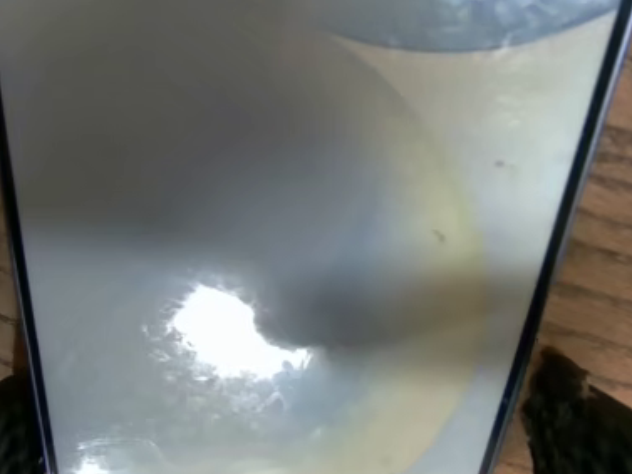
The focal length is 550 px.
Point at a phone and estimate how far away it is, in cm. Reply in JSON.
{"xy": [304, 84], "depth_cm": 7.1}
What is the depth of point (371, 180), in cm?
7.6
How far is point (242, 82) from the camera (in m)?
0.07
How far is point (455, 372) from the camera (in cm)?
9.0
